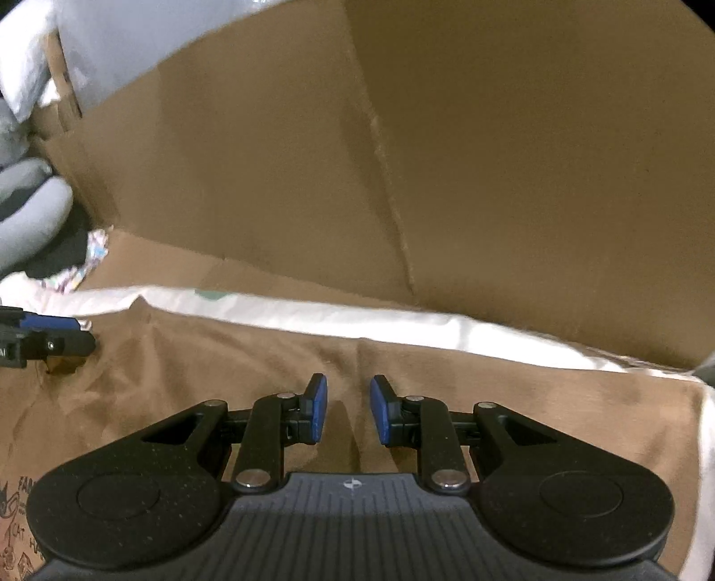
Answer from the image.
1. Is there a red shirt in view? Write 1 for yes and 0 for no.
0
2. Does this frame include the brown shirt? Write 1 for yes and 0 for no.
1
